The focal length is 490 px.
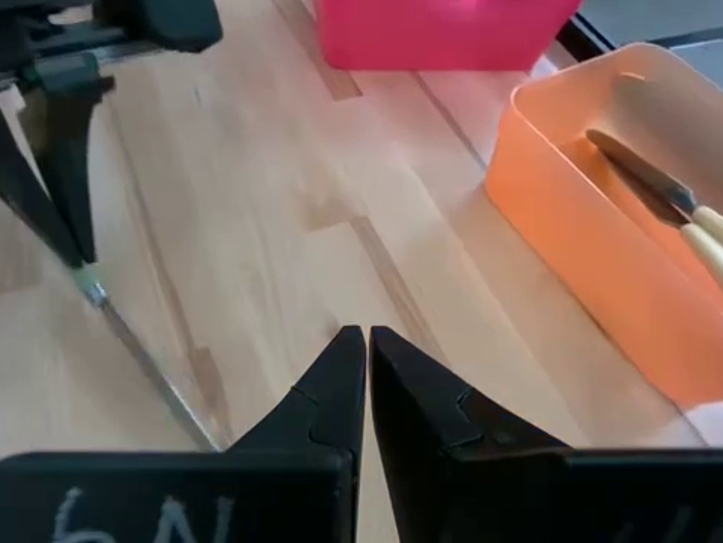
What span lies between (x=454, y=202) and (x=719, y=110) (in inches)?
6.15

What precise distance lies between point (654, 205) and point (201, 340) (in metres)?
0.254

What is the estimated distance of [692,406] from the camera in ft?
0.829

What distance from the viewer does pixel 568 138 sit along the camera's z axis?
1.103ft

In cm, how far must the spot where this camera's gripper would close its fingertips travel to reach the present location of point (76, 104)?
16.2

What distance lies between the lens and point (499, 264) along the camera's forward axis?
289 mm

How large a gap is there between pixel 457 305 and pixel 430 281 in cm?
2.0

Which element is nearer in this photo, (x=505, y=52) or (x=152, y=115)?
(x=152, y=115)

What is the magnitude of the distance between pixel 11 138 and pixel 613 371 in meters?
0.295

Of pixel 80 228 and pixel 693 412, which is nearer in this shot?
pixel 80 228

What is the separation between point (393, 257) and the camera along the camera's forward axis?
281 mm

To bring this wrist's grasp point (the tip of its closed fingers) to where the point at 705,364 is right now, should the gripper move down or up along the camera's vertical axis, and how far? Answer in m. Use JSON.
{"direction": "down", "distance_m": 0.023}

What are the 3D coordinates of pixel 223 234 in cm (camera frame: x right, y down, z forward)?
(-7.8, -2.1, 27.2)

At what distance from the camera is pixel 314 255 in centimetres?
27.4

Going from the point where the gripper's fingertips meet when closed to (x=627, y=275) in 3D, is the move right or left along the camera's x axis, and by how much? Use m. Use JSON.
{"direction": "right", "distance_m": 0.124}

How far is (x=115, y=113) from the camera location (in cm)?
30.7

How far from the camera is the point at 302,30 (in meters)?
0.376

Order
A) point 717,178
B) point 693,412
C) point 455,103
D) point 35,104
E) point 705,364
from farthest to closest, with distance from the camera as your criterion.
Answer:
point 455,103
point 717,178
point 693,412
point 705,364
point 35,104

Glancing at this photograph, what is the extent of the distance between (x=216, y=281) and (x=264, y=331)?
3.9 cm

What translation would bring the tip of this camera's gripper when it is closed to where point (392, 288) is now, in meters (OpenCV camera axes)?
(0.013, -0.009, 0.161)

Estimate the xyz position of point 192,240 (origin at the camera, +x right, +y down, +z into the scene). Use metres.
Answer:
(-0.094, -0.017, 0.268)

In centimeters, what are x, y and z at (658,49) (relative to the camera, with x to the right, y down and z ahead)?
(17.5, -13.1, 29.9)

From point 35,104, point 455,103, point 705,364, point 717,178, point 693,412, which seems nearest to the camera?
point 35,104

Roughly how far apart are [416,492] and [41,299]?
0.235 metres

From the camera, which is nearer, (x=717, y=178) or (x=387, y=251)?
(x=387, y=251)

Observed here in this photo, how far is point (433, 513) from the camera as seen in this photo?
0.228ft

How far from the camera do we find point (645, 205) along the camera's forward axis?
12.24 inches
